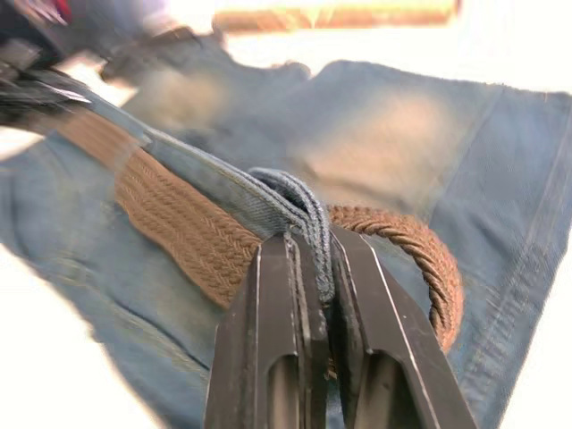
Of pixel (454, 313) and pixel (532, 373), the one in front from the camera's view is pixel (454, 313).
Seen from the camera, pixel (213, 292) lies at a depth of 11cm.
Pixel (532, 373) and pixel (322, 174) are 15cm apart.
